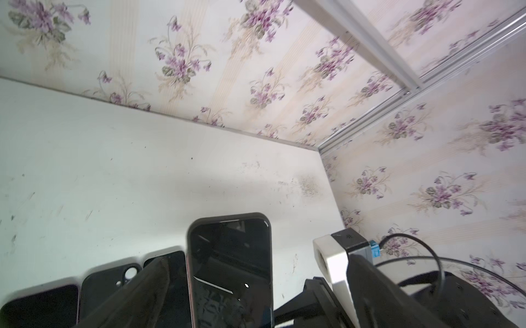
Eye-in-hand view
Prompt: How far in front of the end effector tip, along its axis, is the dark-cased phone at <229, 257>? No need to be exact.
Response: Estimated 0.05 m.

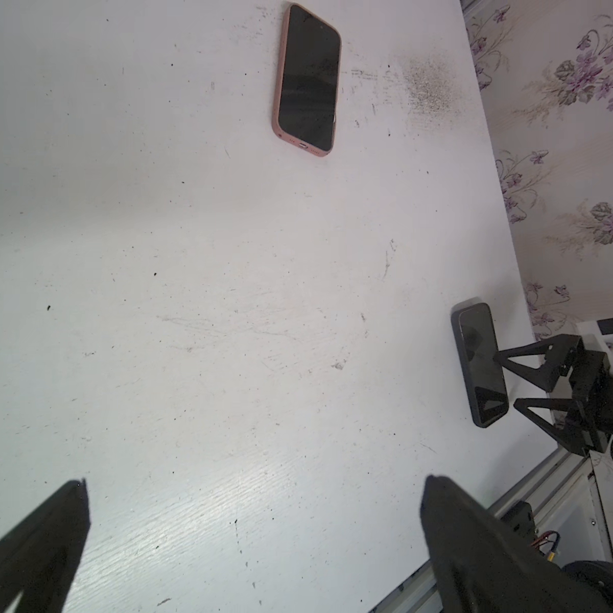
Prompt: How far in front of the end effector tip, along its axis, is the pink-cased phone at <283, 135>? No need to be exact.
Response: Estimated 0.33 m.

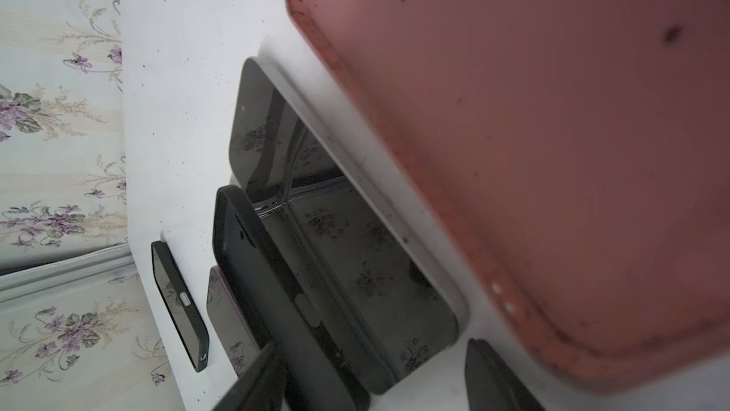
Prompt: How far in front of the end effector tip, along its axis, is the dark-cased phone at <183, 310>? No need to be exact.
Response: Estimated 0.18 m.

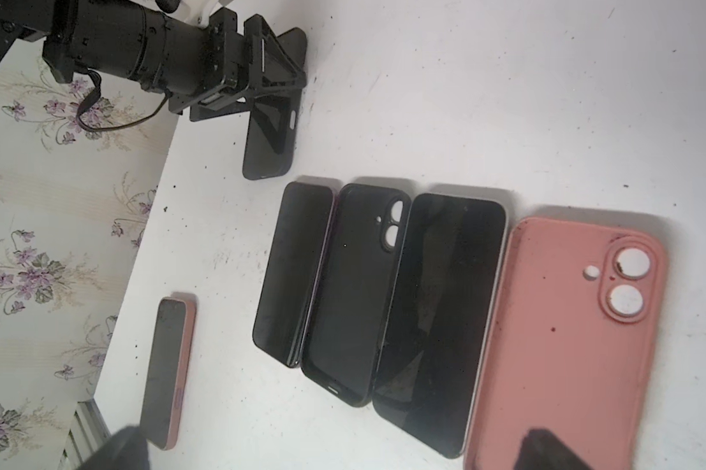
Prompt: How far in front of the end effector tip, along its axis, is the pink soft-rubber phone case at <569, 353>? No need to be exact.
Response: Estimated 0.11 m.

